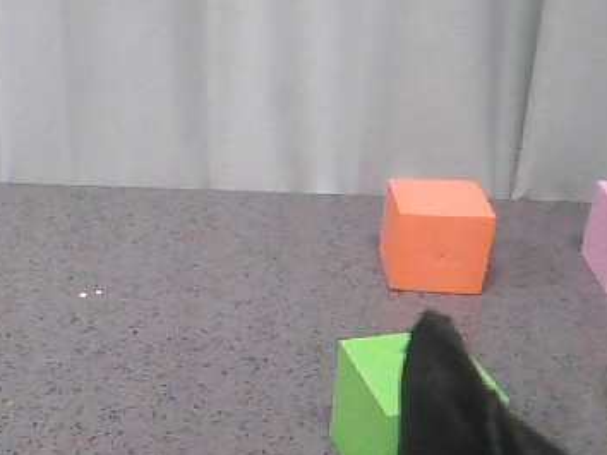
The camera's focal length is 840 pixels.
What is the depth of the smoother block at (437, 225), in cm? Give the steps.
Real span ≈ 8.0 cm
Endpoints: (433, 290), (441, 178)
Span in pixels = √((441 - 433)² + (290 - 178)²) = 112 px
Distance from the camera = focal length · real span / span in pixels = 840 · 8.0 / 112 = 60.0 cm
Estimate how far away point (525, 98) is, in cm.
69.1
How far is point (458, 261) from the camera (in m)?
0.573
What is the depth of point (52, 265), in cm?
62.1
